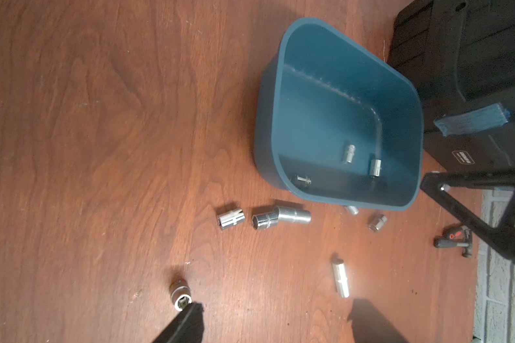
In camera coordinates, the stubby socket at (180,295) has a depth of 0.185 m.
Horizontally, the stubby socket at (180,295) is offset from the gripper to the left.
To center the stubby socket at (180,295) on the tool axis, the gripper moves 0.085 m left and 0.077 m down.
